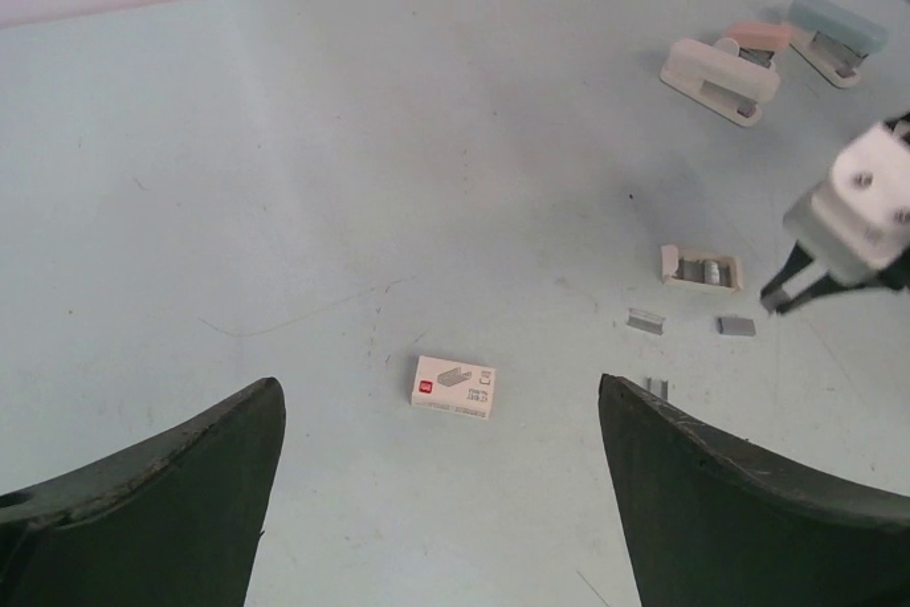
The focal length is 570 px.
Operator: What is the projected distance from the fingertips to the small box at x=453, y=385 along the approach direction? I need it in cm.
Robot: 13.3
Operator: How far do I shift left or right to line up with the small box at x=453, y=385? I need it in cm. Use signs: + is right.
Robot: 0.7
